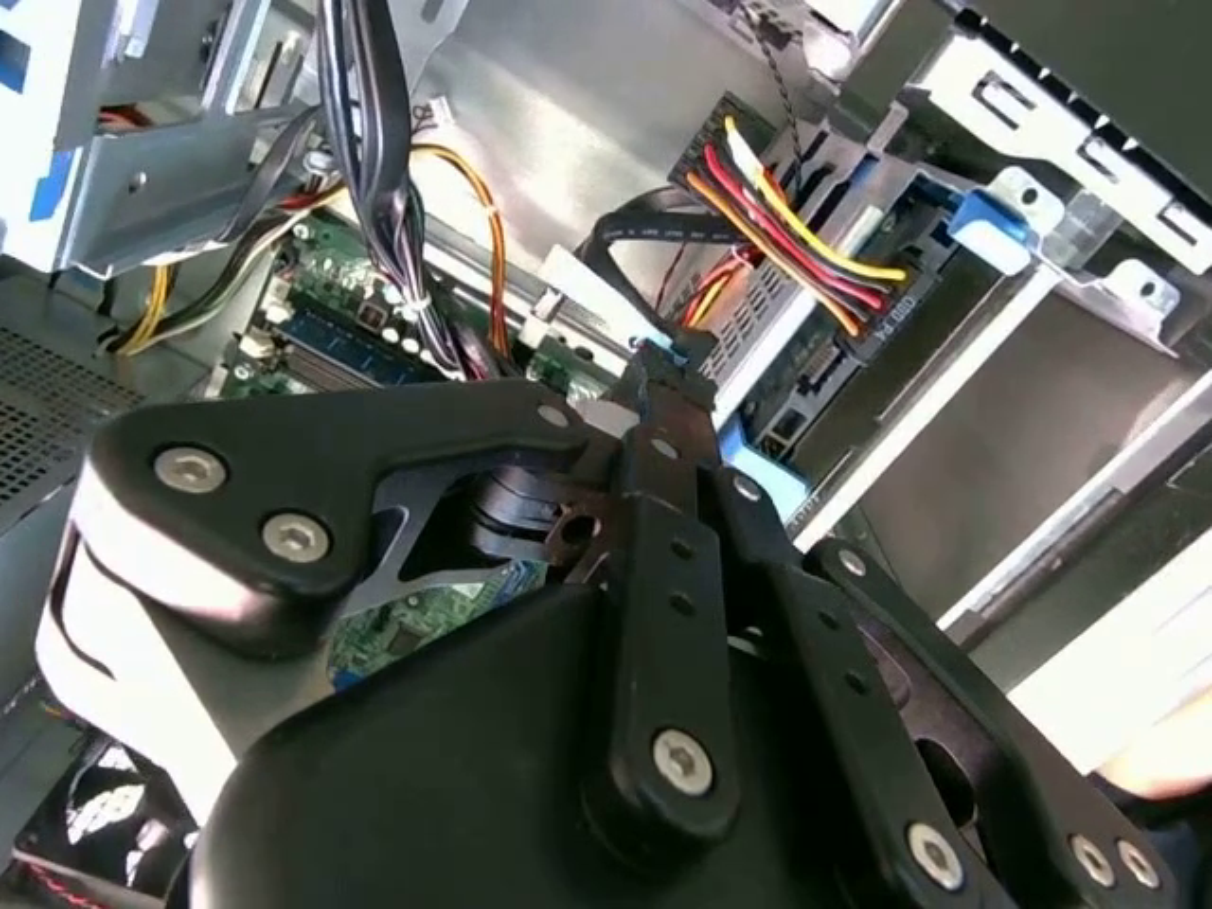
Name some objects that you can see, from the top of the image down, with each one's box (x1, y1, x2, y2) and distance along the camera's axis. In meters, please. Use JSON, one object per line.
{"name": "black cable bundle", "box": [318, 0, 468, 373], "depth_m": 0.180}
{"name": "silver metal computer case", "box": [0, 0, 1212, 697], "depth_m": 0.231}
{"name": "black cable bundle", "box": [216, 108, 320, 244], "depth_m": 0.215}
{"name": "black cable bundle", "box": [578, 186, 742, 318], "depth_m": 0.201}
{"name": "green circuit board", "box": [288, 216, 386, 320], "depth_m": 0.309}
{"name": "green circuit board", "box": [526, 339, 614, 403], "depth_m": 0.331}
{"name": "green circuit board", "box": [220, 367, 311, 400], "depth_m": 0.334}
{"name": "green circuit board", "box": [328, 561, 545, 689], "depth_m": 0.402}
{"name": "black computer fan", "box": [17, 739, 197, 898], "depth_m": 0.305}

